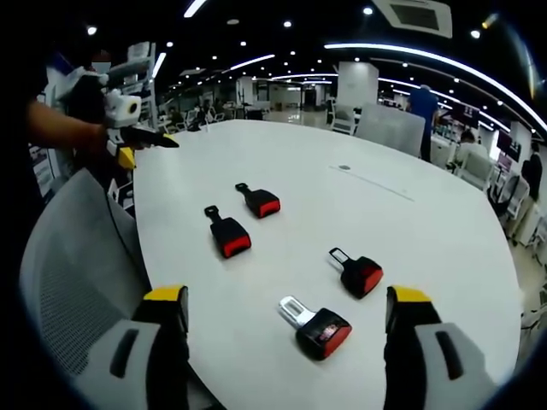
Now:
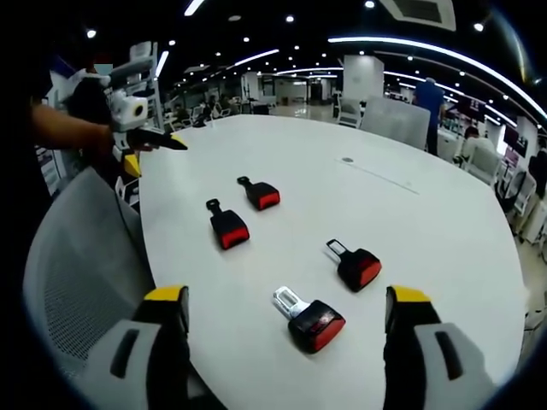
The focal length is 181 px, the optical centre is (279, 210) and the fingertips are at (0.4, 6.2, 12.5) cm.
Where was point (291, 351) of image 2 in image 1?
[298, 359]
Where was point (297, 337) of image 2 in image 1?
[304, 345]
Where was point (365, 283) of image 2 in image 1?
[368, 289]
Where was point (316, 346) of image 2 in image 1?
[325, 353]
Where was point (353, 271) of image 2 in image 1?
[357, 278]
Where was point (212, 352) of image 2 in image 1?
[216, 362]
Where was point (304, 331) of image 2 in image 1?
[313, 339]
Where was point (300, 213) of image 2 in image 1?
[300, 221]
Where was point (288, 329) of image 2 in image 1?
[295, 337]
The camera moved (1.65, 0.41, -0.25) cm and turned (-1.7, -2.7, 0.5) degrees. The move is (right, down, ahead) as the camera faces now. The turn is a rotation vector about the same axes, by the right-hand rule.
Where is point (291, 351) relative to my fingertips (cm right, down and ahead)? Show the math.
In image 1: (298, 359)
Lens distortion: too large to triangulate
Estimated depth ≈ 14.9 cm
Right of the camera ≈ 1.2 cm
Down from the camera ≈ 15.0 cm
From the fingertips = (right, down, depth) − fingertips = (1.2, 15.0, 14.9) − (0.4, 6.2, 12.5) = (0.8, 8.8, 2.4) cm
If I closed now, would that point be between the fingertips? no
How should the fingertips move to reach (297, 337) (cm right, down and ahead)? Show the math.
In image 1: (304, 345)
Lens distortion: too large to triangulate
Estimated depth ≈ 15.5 cm
Right of the camera ≈ 1.8 cm
Down from the camera ≈ 13.3 cm
From the fingertips = (right, down, depth) − fingertips = (1.8, 13.3, 15.5) − (0.4, 6.2, 12.5) = (1.4, 7.1, 3.0) cm
If I closed now, would that point be between the fingertips? no
